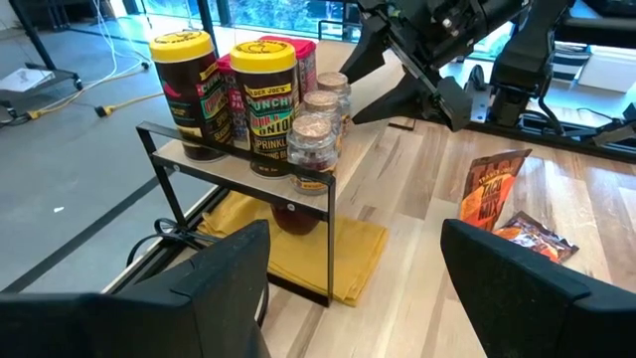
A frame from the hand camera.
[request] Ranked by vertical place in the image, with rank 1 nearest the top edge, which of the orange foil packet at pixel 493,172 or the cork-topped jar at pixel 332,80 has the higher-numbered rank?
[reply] the orange foil packet
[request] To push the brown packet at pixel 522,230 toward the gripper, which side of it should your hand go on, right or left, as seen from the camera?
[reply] right
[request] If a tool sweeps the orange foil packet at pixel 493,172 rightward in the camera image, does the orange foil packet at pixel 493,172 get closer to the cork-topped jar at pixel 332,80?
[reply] no
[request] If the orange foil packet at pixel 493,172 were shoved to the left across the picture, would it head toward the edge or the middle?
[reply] the middle
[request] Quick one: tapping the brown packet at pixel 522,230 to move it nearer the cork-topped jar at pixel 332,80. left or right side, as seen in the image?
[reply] right
